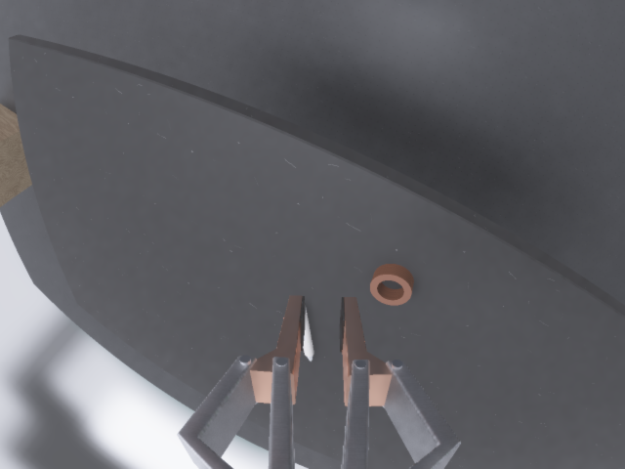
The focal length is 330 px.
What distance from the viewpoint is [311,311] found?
480 mm

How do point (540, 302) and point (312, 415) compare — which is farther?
point (312, 415)

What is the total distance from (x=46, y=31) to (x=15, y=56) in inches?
57.90

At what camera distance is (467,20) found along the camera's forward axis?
708 millimetres

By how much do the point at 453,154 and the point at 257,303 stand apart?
2.524 feet

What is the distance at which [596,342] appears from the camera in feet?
1.043

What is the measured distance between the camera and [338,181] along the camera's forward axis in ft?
1.111

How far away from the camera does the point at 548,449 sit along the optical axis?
1.662 ft

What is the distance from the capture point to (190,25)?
1000 mm

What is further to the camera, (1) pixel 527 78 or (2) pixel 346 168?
(1) pixel 527 78

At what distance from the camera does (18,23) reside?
1270 mm

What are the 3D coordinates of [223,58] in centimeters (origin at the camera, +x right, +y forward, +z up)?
(-32.0, 104.1, 62.1)

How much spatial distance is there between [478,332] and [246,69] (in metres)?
1.052

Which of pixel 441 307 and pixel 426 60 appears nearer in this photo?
pixel 441 307

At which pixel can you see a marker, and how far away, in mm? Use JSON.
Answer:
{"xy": [308, 339], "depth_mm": 503}

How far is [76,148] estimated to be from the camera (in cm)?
48.4

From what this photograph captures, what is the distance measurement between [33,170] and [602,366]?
120.2 cm

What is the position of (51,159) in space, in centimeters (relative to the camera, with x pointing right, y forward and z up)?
(-55.6, 54.6, 15.7)
